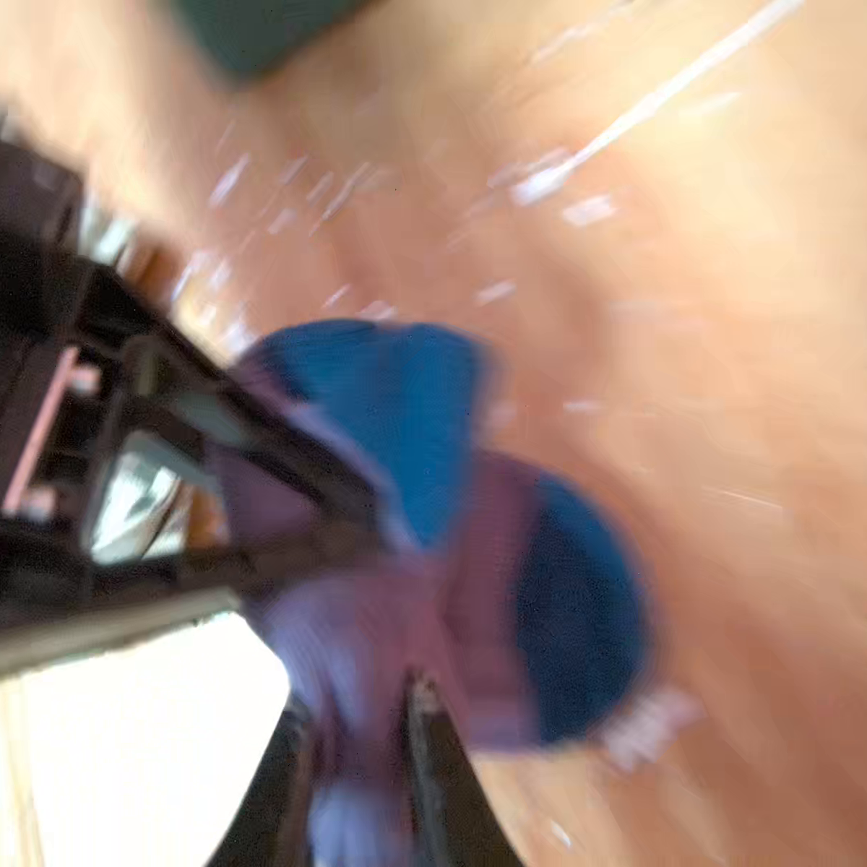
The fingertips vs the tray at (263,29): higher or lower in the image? The fingertips are lower in the image.
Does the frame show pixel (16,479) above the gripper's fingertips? Yes.
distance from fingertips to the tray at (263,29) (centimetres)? Straight-line range from the fingertips to the tray at (263,29): 24.9 cm.
